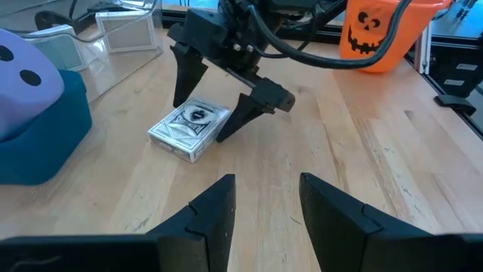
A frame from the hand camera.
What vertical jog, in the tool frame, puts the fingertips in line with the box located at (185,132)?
The up/down offset of the box located at (185,132) from the tool axis, in the tool frame, is 39 millimeters down.
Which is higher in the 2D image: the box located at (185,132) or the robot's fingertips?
The box located at (185,132) is higher in the 2D image.
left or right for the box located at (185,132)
Left, judging by the image.
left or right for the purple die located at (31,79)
Left, judging by the image.
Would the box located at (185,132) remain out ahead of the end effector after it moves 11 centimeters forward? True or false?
True
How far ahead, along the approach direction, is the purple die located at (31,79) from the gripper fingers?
Around 134 millimeters to go.
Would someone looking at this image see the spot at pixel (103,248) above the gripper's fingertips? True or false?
False.
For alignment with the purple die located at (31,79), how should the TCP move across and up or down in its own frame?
It's 209 millimeters to the left and 30 millimeters up.
